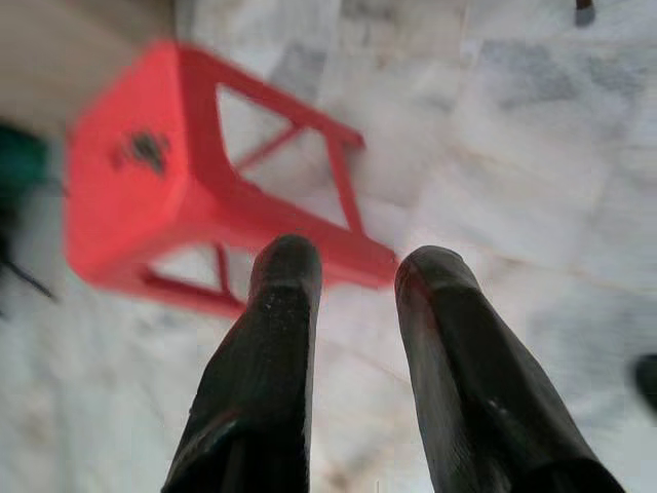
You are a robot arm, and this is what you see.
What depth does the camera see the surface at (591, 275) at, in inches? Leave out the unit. 23.2
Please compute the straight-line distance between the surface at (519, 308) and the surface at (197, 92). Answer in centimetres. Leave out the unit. 54.3
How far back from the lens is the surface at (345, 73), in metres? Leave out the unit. 0.905
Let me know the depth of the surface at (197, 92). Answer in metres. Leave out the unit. 0.499
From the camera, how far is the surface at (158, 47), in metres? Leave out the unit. 0.518
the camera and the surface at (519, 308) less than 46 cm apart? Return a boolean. false
